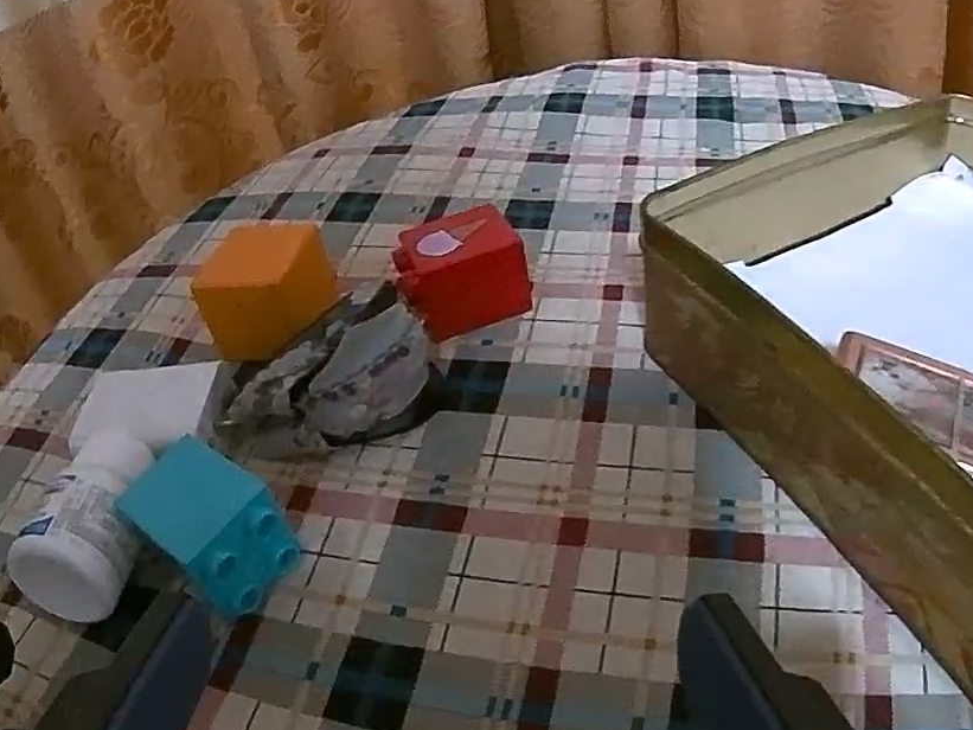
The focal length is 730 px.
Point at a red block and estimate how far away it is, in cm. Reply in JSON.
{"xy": [462, 271], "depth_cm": 24.9}
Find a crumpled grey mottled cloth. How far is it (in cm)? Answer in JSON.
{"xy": [339, 378], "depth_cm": 21.2}
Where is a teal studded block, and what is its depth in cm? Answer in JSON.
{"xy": [207, 526], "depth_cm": 18.1}
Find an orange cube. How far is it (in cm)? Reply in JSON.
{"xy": [263, 285], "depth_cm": 24.7}
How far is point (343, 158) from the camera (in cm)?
37.1
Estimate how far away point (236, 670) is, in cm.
18.3
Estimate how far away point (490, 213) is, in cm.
26.2
